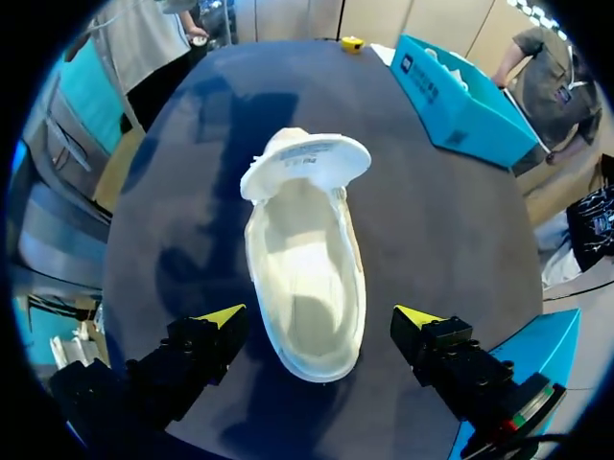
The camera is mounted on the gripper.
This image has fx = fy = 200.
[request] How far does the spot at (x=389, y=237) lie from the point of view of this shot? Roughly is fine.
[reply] 26 centimetres.
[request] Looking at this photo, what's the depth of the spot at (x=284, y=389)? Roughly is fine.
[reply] 19 centimetres.
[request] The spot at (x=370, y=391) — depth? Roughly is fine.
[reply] 20 centimetres.
